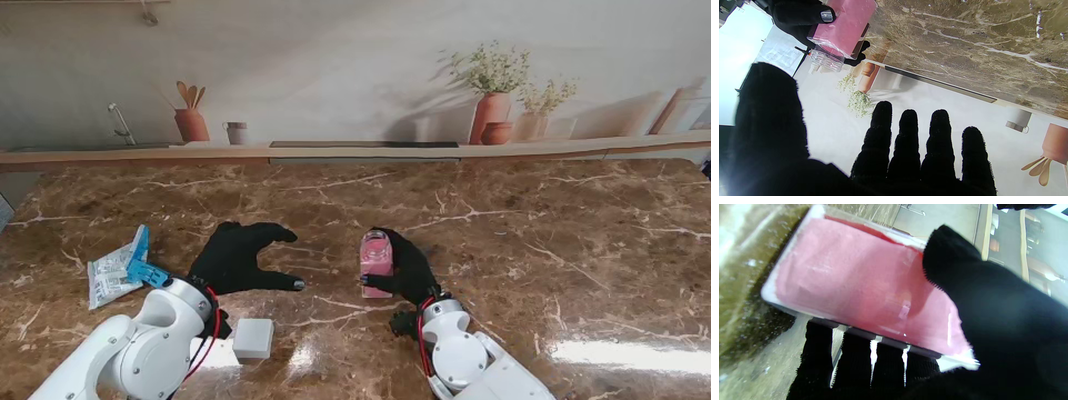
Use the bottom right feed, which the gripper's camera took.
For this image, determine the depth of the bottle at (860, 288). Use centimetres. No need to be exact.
7
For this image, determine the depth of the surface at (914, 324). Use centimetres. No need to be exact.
8
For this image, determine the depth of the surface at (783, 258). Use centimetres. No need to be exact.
7
